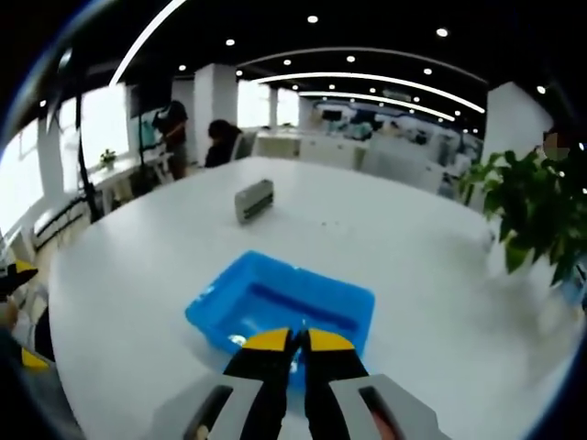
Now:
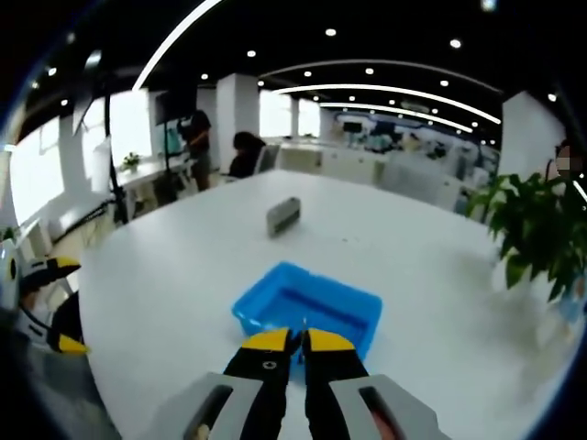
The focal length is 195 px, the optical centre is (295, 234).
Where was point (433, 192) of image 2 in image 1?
[416, 177]
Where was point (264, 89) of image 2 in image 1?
[242, 79]
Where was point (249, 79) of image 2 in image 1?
[227, 69]
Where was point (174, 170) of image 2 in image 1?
[150, 164]
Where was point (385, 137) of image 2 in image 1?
[365, 125]
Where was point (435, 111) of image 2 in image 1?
[416, 99]
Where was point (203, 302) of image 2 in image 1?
[164, 303]
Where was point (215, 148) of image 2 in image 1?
[192, 140]
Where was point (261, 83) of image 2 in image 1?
[240, 73]
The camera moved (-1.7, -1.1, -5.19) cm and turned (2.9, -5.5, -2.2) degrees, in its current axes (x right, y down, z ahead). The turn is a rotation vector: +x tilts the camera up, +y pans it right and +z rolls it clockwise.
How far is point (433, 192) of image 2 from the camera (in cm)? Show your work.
In image 1: (416, 177)
Lens distortion: too large to triangulate
Depth by eye ≈ 119.3 cm
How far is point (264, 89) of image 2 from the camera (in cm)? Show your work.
In image 1: (242, 79)
Lens distortion: too large to triangulate
Depth by eye ≈ 411.4 cm
